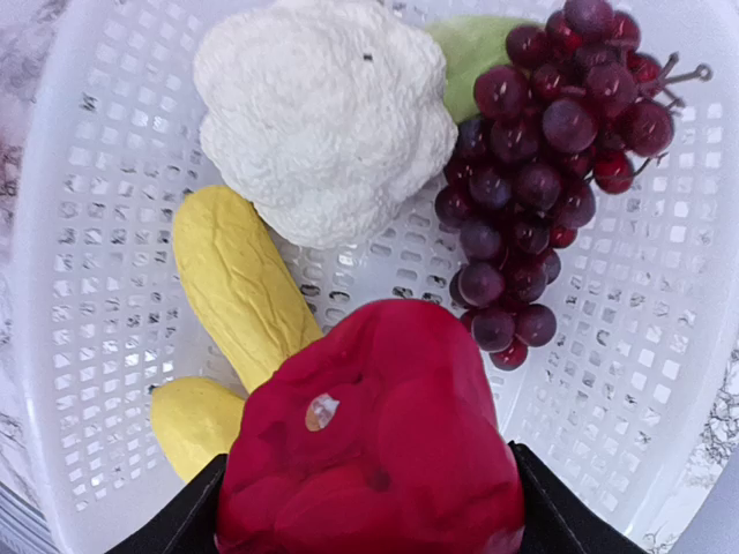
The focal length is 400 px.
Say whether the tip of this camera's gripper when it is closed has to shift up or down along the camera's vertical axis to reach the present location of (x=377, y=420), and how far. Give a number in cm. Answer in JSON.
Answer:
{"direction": "up", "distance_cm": 2.4}

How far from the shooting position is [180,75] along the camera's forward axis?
15.7 centimetres

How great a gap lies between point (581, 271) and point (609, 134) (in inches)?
3.87

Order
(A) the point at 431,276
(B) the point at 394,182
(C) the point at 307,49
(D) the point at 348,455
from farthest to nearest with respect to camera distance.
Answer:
(A) the point at 431,276 > (B) the point at 394,182 > (C) the point at 307,49 > (D) the point at 348,455

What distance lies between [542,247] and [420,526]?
0.441 feet

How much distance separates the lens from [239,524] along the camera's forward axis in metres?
0.065

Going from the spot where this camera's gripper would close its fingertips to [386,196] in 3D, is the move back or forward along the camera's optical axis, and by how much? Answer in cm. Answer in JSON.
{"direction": "forward", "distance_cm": 6.5}

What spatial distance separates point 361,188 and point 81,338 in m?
0.135

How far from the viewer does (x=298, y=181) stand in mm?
141

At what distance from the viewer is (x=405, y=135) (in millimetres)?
135

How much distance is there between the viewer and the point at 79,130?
0.117 meters

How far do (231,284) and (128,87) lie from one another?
9.5 centimetres

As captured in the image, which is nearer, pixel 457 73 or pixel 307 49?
pixel 307 49

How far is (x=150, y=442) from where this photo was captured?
7.69 inches

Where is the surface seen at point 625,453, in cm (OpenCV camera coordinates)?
(11.4, 7.7, 13.3)

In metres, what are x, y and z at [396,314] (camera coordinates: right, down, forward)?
(0.008, 0.009, 0.088)

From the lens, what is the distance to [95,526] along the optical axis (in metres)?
0.149

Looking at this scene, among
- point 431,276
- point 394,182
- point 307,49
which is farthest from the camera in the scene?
point 431,276

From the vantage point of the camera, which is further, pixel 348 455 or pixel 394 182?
pixel 394 182

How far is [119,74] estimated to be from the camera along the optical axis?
12.5cm

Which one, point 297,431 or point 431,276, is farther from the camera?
point 431,276

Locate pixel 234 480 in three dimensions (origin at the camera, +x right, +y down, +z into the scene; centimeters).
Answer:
(-2.7, 4.4, 7.4)

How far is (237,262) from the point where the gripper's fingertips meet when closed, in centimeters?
10.5

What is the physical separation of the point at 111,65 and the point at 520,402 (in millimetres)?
262

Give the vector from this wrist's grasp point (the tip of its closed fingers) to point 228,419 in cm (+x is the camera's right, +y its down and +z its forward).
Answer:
(-6.4, 1.8, 8.2)

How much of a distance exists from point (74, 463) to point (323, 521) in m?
0.159

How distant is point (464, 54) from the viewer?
0.158 metres
